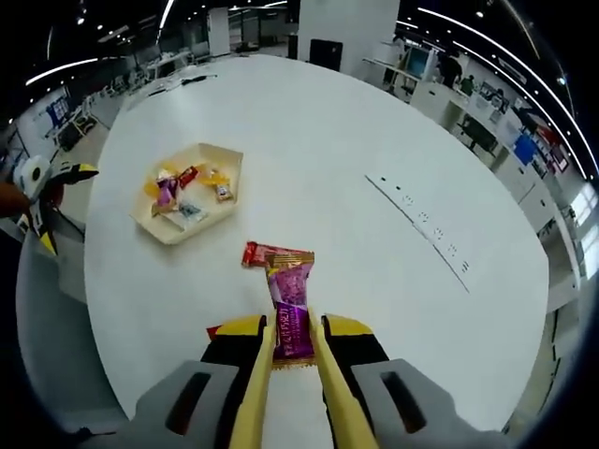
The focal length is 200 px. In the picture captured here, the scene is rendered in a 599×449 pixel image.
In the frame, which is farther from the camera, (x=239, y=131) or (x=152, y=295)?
(x=239, y=131)

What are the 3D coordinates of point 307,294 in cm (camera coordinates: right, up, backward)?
(1.4, -7.9, -23.1)

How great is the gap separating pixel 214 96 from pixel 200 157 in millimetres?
418

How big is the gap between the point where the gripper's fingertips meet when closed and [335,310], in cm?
10.9

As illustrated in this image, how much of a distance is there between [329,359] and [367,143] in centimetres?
45.7

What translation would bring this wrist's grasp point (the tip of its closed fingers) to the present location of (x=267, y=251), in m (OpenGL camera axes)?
(-0.047, 0.028, -0.117)

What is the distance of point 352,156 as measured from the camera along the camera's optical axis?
1.242ft

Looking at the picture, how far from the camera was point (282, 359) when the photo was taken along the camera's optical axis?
100 millimetres

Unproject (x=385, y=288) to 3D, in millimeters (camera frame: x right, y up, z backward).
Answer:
(119, -79, -237)

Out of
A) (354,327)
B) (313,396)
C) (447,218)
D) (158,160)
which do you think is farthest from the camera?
(158,160)

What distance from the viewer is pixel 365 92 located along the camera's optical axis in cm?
65.0

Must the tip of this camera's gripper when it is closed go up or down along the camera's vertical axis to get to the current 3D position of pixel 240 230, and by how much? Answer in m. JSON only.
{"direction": "up", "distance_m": 0.054}

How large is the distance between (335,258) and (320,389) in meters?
0.170

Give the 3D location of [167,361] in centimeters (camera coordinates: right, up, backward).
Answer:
(-16.3, -16.7, -16.8)

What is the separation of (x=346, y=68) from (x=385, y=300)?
288.5 cm

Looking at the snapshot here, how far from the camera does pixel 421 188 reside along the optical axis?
0.345 m

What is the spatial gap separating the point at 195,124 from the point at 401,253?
57.3 cm

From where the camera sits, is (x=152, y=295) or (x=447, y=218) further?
(x=447, y=218)

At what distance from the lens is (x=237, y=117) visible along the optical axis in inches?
17.94

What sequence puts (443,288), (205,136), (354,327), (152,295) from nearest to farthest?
(354,327)
(152,295)
(443,288)
(205,136)

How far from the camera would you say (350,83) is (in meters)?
0.701

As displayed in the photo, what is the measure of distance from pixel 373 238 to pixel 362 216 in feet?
0.131

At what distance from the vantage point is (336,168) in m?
0.354

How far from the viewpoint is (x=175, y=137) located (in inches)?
16.05

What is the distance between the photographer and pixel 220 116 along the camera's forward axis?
0.462m

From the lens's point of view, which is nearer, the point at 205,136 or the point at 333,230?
the point at 333,230

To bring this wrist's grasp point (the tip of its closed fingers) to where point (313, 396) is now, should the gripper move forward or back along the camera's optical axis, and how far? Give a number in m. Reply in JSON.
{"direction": "forward", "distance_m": 0.036}
